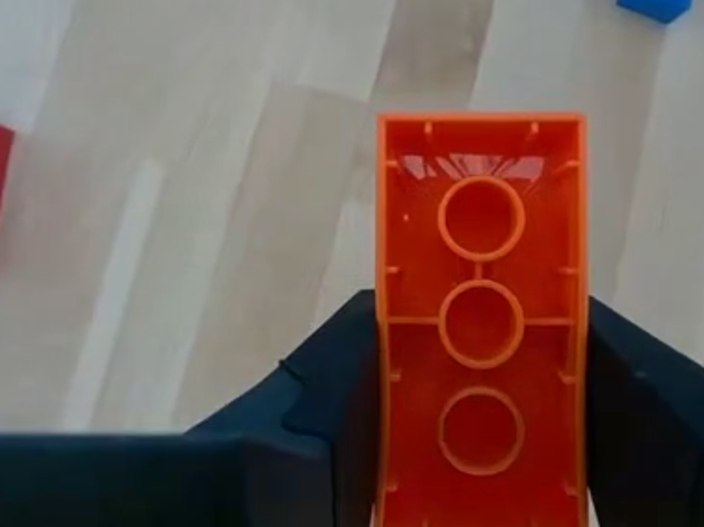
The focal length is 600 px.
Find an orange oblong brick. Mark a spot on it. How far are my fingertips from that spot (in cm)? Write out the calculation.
Where the fingertips would meet: pixel (481, 322), depth ~ 11.0 cm
Orange oblong brick: pixel (483, 282), depth ~ 8.9 cm
Forward = object depth - fingertip depth = 8.9 - 11.0 = -2.1 cm
Right of the fingertips ~ -0.2 cm
Down from the fingertips ~ -0.9 cm
Straight-line distance = sqrt(forward**2 + right**2 + down**2) = sqrt((-2.1)**2 + (-0.2)**2 + (-0.9)**2) = 2.3 cm
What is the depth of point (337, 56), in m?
0.29
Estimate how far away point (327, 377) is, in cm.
7.2
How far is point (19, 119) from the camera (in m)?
0.27
